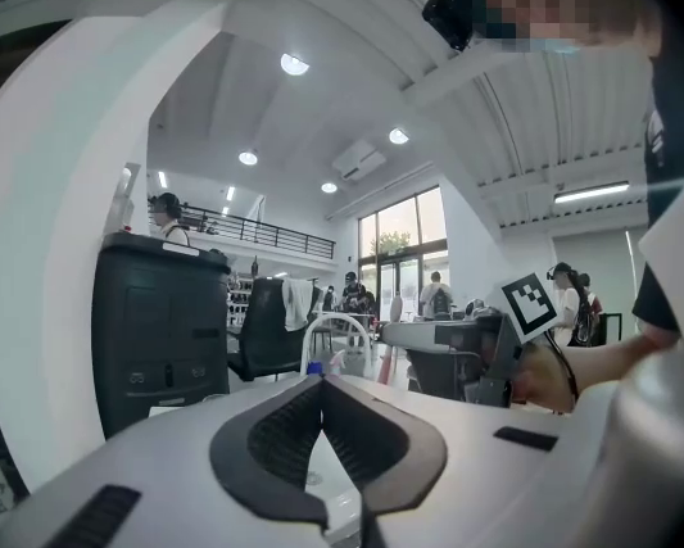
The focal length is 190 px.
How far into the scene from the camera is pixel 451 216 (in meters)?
4.640

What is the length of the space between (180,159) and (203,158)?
2.467 ft

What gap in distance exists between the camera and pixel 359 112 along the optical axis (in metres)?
3.891

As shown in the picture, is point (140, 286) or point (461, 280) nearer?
point (140, 286)

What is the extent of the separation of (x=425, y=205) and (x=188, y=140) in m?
7.361

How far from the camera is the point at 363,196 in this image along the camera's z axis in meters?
6.324

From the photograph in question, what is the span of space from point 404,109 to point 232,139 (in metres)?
5.569

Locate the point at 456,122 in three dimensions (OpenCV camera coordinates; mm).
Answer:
(1174, -1492, 1522)

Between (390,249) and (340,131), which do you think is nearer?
(340,131)

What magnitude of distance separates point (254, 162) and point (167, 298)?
6.177 metres

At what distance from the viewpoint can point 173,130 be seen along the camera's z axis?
357.5 centimetres

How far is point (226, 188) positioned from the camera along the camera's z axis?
5.526m

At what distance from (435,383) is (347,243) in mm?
7196

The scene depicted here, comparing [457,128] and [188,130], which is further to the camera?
[188,130]

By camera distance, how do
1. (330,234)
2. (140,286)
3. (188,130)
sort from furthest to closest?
(330,234)
(188,130)
(140,286)

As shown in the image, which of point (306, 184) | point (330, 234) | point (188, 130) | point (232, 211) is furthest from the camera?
point (330, 234)

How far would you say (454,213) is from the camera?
4572 millimetres

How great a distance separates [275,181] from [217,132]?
248.2cm

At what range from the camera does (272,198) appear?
246.62 inches

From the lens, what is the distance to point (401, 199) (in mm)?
6005

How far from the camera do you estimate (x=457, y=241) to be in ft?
14.707

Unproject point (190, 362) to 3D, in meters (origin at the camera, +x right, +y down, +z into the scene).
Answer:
(-0.557, 0.336, 0.555)

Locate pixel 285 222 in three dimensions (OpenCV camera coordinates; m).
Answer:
(-1.990, -1.850, 6.568)
